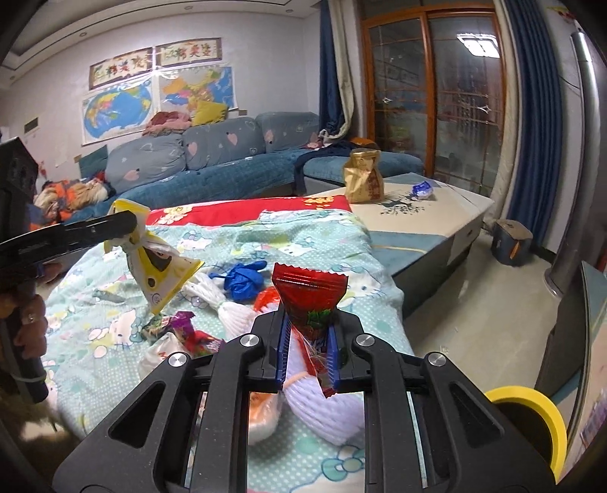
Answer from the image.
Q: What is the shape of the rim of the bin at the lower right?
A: Round
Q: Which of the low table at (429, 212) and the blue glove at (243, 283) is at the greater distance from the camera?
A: the low table
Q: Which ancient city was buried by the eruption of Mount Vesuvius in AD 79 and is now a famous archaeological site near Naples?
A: Pompeii
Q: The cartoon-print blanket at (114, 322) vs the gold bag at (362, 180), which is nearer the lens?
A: the cartoon-print blanket
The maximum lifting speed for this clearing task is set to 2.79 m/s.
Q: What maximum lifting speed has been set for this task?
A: 2.79 m/s
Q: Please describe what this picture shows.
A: The picture shows a living room in which a black gripper holds a wrapper above a patterned cloth scattered with assorted items, with a blue sofa and wall maps in the background.
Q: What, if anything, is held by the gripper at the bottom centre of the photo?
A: The gripper is holding a shiny red wrapper.
